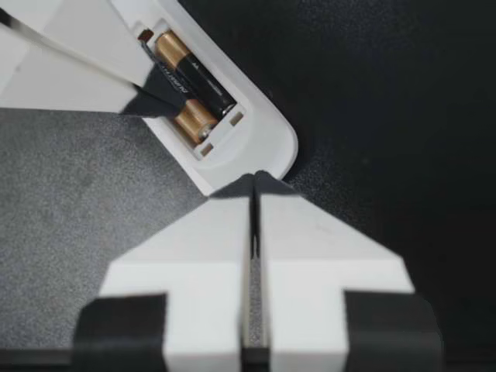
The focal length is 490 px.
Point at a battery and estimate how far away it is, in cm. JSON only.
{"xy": [173, 50], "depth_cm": 23.1}
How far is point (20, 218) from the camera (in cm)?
29.5
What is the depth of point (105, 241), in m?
0.274
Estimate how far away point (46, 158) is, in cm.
28.7
